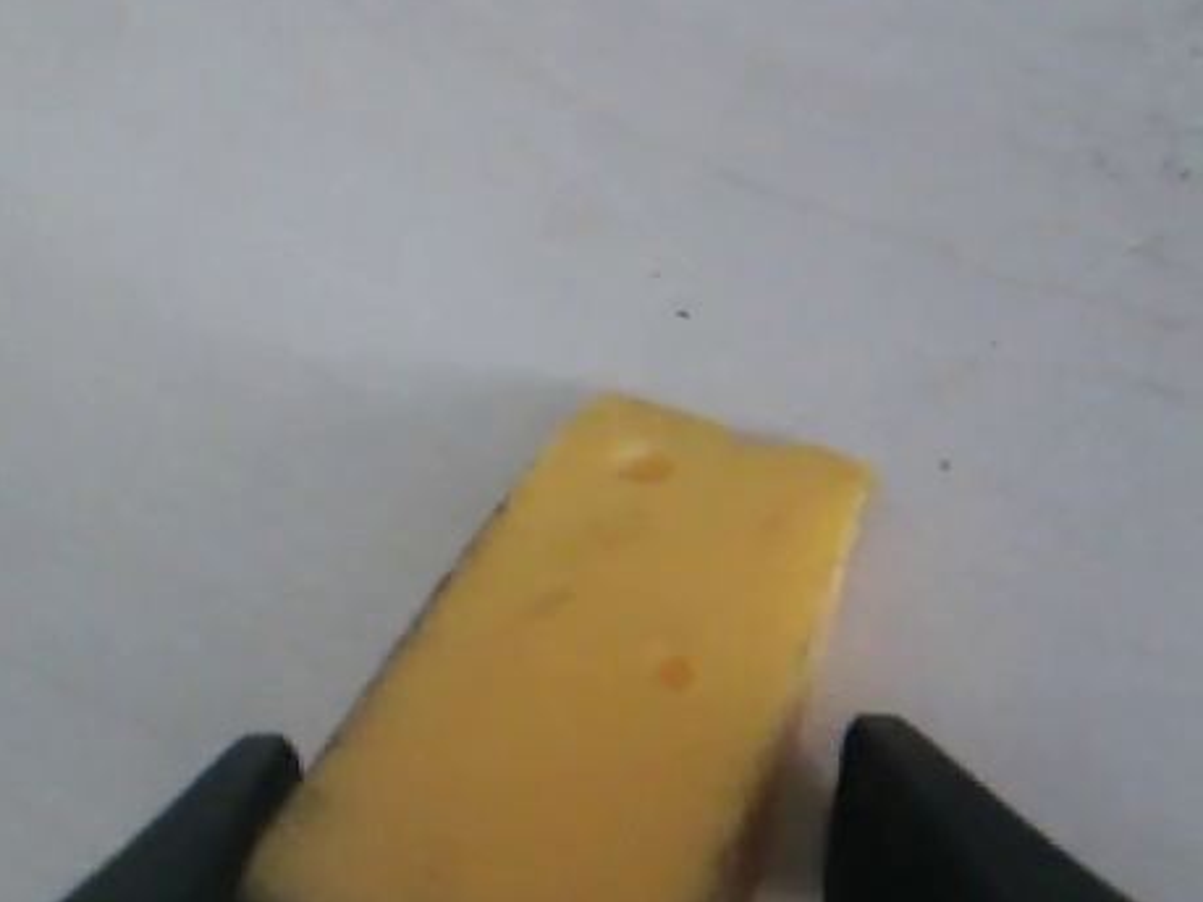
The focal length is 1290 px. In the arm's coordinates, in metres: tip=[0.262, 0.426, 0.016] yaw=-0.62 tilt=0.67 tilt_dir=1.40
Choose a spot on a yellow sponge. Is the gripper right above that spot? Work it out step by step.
Yellow sponge: pixel (580, 743)
Spot straight below the gripper: (565, 820)
Error right in the image: about 0.008 m
Error up in the image: about 0.007 m
Image right, in the arm's axes = (cos(yaw), sin(yaw)) = (cos(-0.62), sin(-0.62)) = (0.814, -0.581)
Image up, in the arm's axes = (-sin(yaw), cos(yaw)) = (0.581, 0.814)
Move = error right * image right + error up * image up = 0.008 * (0.814, -0.581) + 0.007 * (0.581, 0.814) = (0.011, 0.001) m
Target = tip + move = (0.262, 0.426) + (0.011, 0.001) = (0.273, 0.427) m
Length of the move = sqrt(0.011^2 + 0.001^2) = 0.011 m
Lined up (within 0.02 m)? 0.011 < 0.02, so yes
